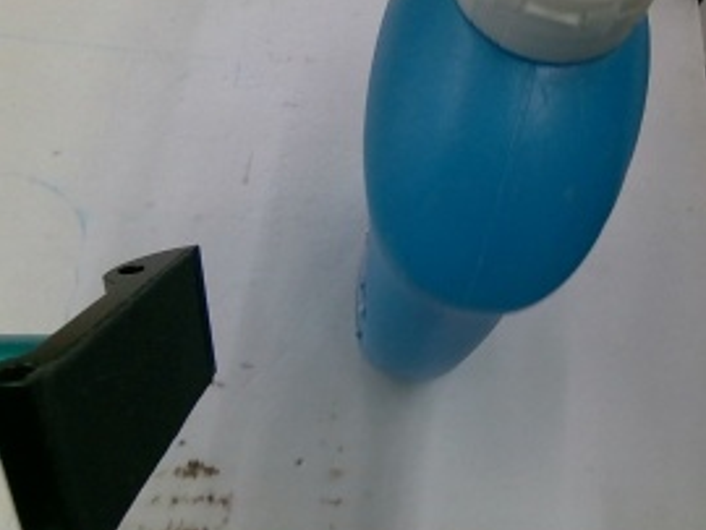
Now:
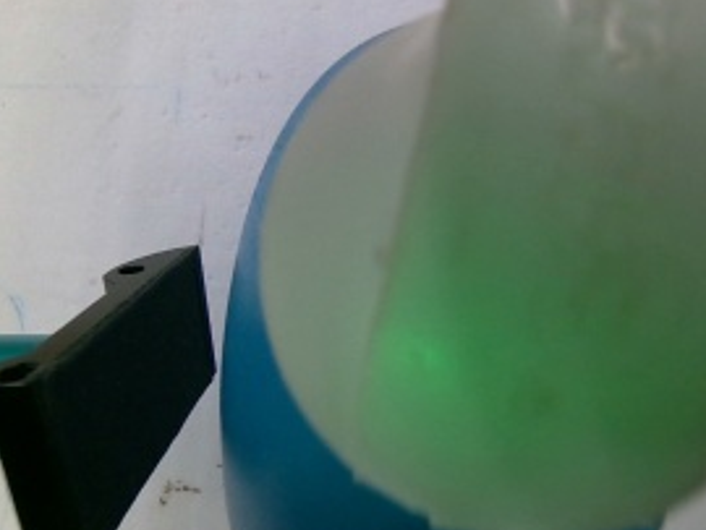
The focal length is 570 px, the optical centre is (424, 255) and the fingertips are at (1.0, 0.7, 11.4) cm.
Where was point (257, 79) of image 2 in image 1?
[304, 62]
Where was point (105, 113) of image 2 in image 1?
[176, 74]
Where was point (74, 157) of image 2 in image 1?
[146, 105]
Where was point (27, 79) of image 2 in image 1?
[114, 43]
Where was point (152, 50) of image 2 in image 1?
[220, 32]
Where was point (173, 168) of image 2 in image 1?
[229, 122]
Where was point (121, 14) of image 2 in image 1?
[198, 2]
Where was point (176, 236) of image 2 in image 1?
[225, 176]
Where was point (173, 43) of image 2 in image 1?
[238, 28]
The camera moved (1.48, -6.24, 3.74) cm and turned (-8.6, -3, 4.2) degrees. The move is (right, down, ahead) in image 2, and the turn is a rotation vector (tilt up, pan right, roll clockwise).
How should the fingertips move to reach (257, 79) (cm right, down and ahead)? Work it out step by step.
In image 1: (304, 62)
Lens distortion: small
Corrected for the turn = (304, 62) rotated by (8.6, 3, -4.2) degrees = (310, -27)
Parallax in y = -27 - 79 = -106 px
Pixels from centre = -27 - 255 = -282 px
Depth = (focal length * move down - pixels from centre * move ahead) / parallax = (570 * (-6.24) - (-282) * 3.74) / (-106) = (-3556.8 - (-1054.68)) / (-106) = -2502.12 / (-106) = 23.6 cm
Right of the camera = (x - centre x) * depth / focal length = (257 - 424) * 23.6 / 570 = -6.9 cm
Down from the camera = (y - centre y) * depth / focal length = (79 - 255) * 23.6 / 570 = -7.3 cm
Offset = (right, down, depth) - fingertips = (-6.9, -7.3, 23.6) - (1.0, 0.7, 11.4) = (-7.9, -8.0, 12.2) cm
Would closing now pinch that exact spot? no
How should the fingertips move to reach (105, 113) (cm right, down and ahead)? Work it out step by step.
In image 1: (176, 74)
Lens distortion: small
Corrected for the turn = (176, 74) rotated by (8.6, 3, -4.2) degrees = (181, -1)
Parallax in y = -1 - 113 = -114 px
Pixels from centre = -1 - 255 = -256 px
Depth = (focal length * move down - pixels from centre * move ahead) / parallax = (570 * (-6.24) - (-256) * 3.74) / (-114) = (-3556.8 - (-957.44)) / (-114) = -2599.36 / (-114) = 22.8 cm
Right of the camera ~ -12.9 cm
Down from the camera ~ -5.8 cm
Offset = (right, down, depth) - fingertips = (-12.9, -5.8, 22.8) - (1.0, 0.7, 11.4) = (-13.9, -6.5, 11.4) cm
Would closing now pinch that exact spot? no
